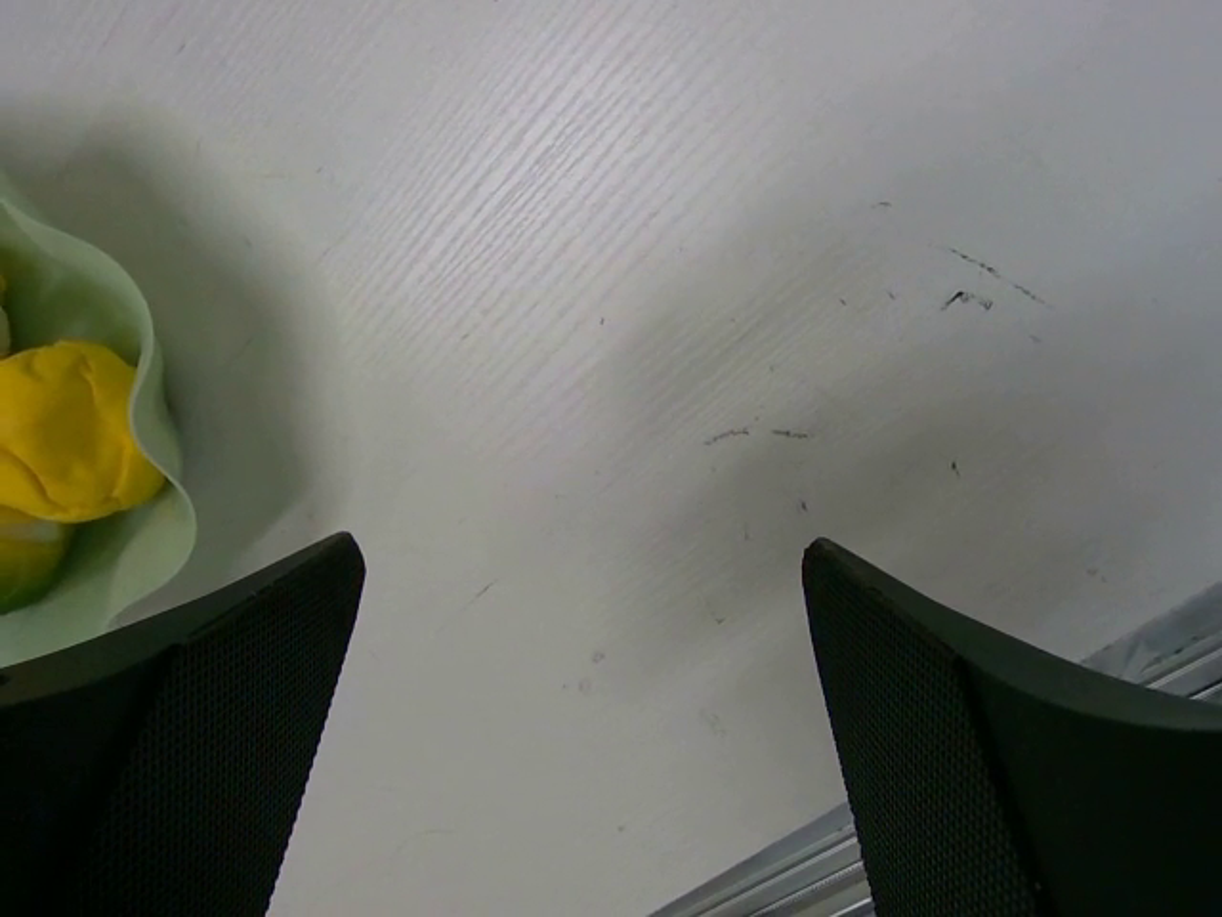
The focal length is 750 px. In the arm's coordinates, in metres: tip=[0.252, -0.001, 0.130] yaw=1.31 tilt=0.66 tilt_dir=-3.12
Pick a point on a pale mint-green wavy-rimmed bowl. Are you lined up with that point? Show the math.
Pale mint-green wavy-rimmed bowl: pixel (69, 291)
Spot straight below the gripper: (666, 431)
Gap right in the picture ≈ -0.239 m
Gap up in the picture ≈ 0.045 m
Picture right, in the arm's axes = (cos(yaw), sin(yaw)) = (cos(1.31), sin(1.31)) = (0.258, 0.966)
Picture up, in the arm's axes = (-sin(yaw), cos(yaw)) = (-0.966, 0.258)
Move = gap right * picture right + gap up * picture up = -0.239 * (0.258, 0.966) + 0.045 * (-0.966, 0.258) = (-0.105, -0.219) m
Goal = tip + move = (0.252, -0.001) + (-0.105, -0.219) = (0.147, -0.220) m
Distance to move = sqrt((-0.105)^2 + (-0.219)^2) = 0.243 m
Lined up (within 0.02 m)? 0.243 >= 0.02, so no
